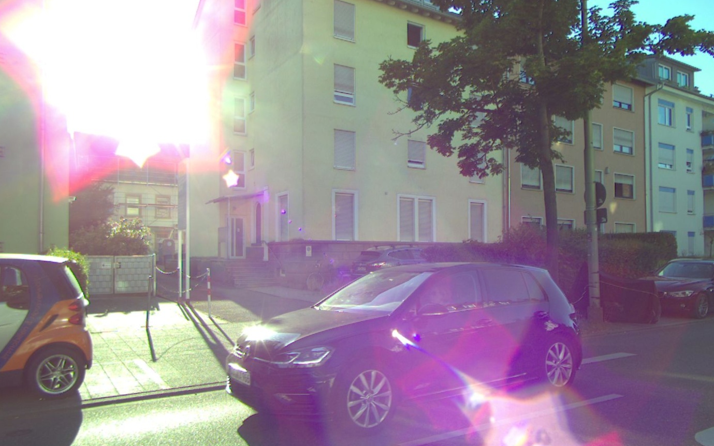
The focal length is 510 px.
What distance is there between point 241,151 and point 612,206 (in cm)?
2327

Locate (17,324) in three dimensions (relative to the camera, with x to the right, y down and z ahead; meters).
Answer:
(-3.68, 1.05, 5.21)

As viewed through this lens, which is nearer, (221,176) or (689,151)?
(221,176)

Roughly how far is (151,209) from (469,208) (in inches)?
1309

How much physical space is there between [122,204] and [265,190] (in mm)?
28711

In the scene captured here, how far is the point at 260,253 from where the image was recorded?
2340 cm

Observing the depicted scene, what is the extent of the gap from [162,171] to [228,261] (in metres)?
31.2

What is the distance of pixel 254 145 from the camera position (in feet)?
80.0

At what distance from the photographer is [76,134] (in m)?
48.4

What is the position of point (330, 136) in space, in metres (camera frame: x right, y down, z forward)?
(-1.18, -3.51, 21.63)

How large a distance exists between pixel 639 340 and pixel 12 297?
9.80 metres

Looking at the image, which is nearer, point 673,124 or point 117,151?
point 673,124

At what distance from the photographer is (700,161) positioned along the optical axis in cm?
3937

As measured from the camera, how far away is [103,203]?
38.4 metres

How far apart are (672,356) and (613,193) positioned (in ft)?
92.4

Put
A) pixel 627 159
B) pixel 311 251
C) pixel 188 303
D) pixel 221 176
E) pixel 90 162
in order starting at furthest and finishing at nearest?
1. pixel 90 162
2. pixel 627 159
3. pixel 221 176
4. pixel 311 251
5. pixel 188 303

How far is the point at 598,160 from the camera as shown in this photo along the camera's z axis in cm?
3266

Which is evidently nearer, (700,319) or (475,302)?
(475,302)

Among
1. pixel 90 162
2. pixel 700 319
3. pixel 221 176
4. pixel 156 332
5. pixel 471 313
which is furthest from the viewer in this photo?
pixel 90 162

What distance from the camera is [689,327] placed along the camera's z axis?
36.8 ft

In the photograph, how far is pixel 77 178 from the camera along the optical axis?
3703 centimetres

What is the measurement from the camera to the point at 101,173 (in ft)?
150

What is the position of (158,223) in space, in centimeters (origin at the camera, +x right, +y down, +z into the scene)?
(-1934, 3, 4803)
